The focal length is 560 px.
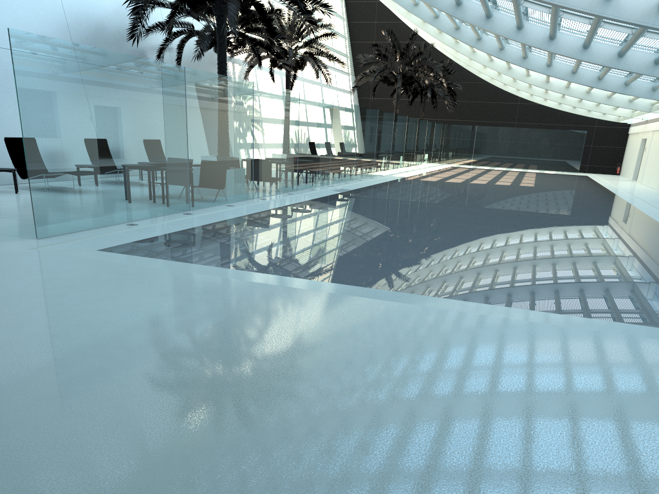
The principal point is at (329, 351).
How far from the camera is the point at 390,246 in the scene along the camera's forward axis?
9.13 meters

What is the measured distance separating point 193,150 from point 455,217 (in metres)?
5.98

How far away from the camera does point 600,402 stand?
3.83m

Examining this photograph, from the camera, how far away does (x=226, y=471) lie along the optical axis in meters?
2.83

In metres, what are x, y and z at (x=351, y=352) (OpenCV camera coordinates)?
(0.17, 0.01, 4.47)

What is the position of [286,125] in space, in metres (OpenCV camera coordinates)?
(-1.16, -6.07, 15.05)

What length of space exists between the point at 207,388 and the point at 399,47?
29.9 metres

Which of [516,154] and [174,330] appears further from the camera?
[516,154]

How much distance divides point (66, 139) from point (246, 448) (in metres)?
7.13

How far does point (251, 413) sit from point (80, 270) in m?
4.10

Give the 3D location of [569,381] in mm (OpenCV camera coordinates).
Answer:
(1776, 225, 4146)

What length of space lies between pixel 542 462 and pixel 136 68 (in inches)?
365

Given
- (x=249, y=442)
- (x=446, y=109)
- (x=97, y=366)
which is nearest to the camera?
(x=249, y=442)

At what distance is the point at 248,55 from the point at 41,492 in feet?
79.6

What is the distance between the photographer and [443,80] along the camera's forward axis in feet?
99.6

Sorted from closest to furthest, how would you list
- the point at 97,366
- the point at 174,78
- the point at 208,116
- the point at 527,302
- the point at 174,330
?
the point at 97,366
the point at 174,330
the point at 527,302
the point at 174,78
the point at 208,116

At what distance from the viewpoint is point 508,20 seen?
1609 centimetres

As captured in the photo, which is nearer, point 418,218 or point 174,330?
point 174,330

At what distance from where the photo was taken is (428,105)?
4039cm

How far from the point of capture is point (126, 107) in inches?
363

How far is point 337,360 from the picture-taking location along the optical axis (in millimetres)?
4304

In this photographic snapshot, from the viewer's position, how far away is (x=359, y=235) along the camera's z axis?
9971 millimetres

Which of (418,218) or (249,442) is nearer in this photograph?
(249,442)
